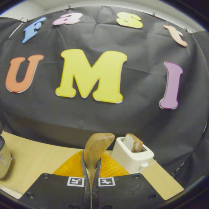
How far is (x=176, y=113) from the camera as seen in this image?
1.678ft

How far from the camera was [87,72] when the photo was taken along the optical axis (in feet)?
1.652

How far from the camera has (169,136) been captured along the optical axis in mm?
530

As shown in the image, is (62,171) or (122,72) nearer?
(62,171)

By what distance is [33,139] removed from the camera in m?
0.512

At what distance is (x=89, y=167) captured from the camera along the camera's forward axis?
0.095 metres

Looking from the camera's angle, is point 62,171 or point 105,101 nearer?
point 62,171

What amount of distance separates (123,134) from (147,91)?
0.953 ft

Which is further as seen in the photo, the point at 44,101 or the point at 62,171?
the point at 44,101

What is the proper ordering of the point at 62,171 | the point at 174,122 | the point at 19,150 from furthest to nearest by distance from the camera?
the point at 174,122, the point at 19,150, the point at 62,171

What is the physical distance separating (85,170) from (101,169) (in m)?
0.017

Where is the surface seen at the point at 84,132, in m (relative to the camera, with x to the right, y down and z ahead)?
(-0.102, 0.166, 0.517)

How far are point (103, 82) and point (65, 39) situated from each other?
16.69 inches

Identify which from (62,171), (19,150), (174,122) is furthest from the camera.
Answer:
(174,122)

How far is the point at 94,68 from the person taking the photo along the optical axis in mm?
503

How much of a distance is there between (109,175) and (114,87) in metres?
0.471

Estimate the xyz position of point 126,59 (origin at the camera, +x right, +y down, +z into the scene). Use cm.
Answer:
(12.6, -27.9, 50.3)

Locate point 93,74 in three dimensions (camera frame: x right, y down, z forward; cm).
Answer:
(-5.2, -17.7, 50.4)

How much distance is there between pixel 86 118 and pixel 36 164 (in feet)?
1.235

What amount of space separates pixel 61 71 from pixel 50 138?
18.00 inches

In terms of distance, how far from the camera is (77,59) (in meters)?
0.501

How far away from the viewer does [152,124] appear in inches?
20.86

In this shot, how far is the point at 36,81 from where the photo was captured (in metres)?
0.496
